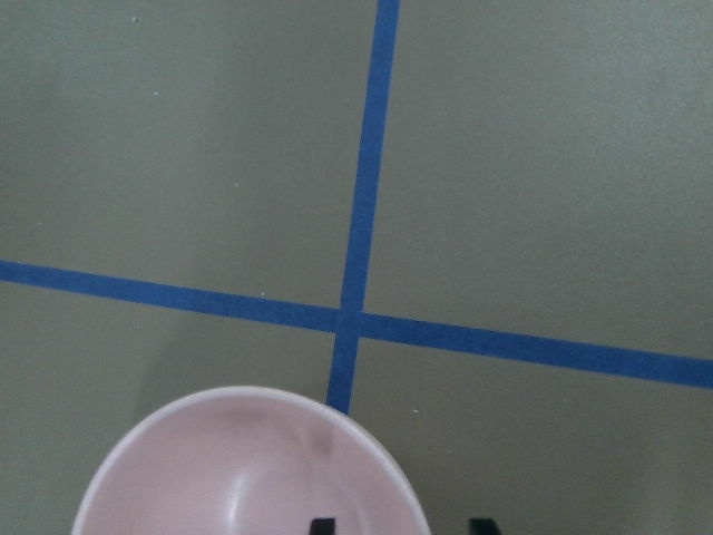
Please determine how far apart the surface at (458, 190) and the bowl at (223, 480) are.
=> 14.9 cm
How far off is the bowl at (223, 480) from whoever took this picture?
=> 20.1 cm
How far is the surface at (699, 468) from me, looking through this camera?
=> 18.0 cm
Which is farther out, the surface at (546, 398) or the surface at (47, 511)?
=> the surface at (47, 511)
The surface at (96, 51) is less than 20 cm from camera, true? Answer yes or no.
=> no
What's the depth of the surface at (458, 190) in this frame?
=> 21.1 cm
